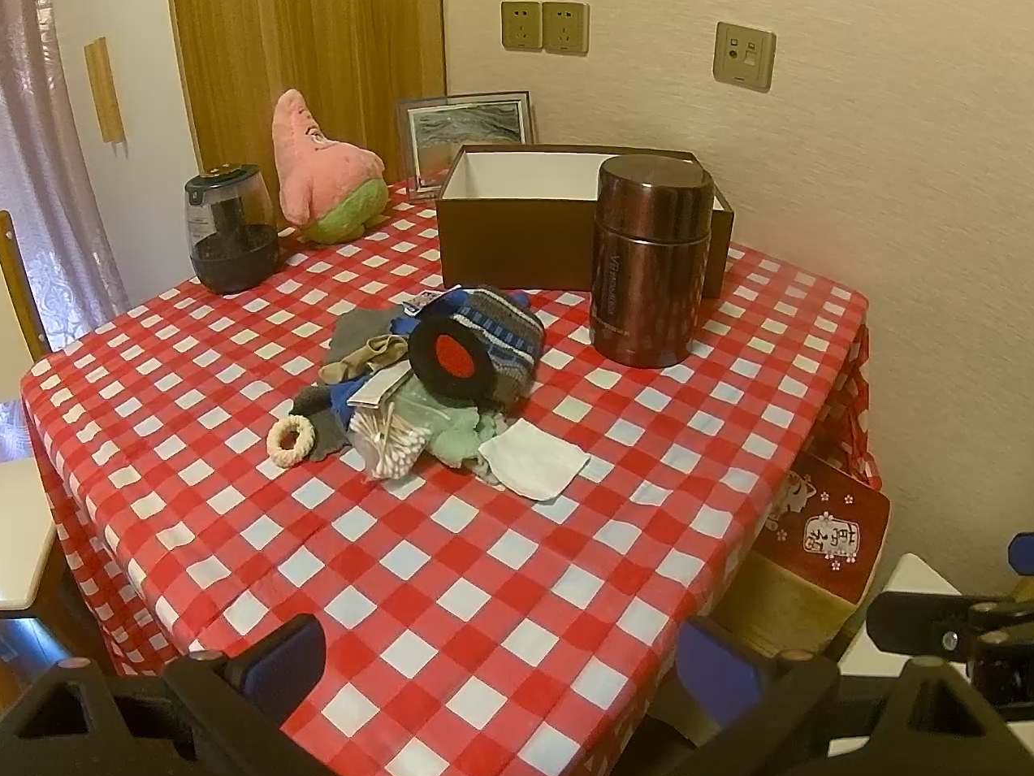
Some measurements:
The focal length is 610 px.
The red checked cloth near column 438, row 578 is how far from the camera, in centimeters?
41.7 cm.
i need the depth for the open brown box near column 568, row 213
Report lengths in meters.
0.629 m.
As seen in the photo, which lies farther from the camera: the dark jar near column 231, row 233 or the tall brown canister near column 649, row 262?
The dark jar.
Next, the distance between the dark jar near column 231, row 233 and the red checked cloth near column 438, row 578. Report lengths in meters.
0.573 m.
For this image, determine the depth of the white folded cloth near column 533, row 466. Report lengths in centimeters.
49.2 cm.
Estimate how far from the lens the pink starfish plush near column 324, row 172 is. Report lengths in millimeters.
741 mm.
